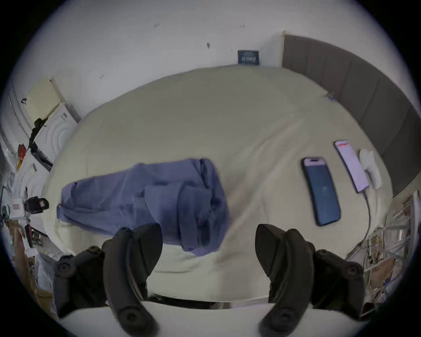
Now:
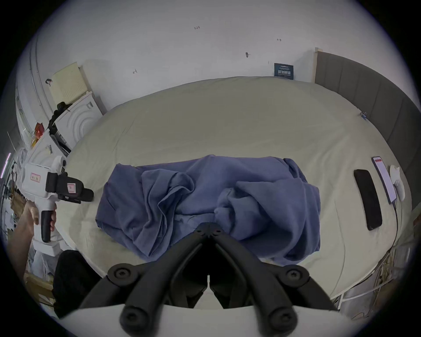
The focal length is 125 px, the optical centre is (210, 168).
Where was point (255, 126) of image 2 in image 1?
[192, 124]
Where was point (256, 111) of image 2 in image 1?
[199, 108]
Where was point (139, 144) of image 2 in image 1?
[102, 154]
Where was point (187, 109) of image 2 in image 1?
[141, 114]
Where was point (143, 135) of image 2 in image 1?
[105, 145]
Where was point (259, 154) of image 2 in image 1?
[188, 154]
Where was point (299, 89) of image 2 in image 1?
[258, 75]
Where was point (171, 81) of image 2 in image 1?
[136, 81]
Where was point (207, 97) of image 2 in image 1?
[161, 97]
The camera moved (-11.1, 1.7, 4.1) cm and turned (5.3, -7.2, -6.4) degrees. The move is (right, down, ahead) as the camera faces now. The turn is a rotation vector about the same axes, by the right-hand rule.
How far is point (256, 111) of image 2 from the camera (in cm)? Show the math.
Match in image 1: (199, 108)
Lens distortion: too large to triangulate
Depth ~ 34.6 cm
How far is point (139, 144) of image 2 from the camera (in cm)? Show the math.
Match in image 1: (102, 154)
Lens distortion: too large to triangulate
Depth ~ 34.2 cm
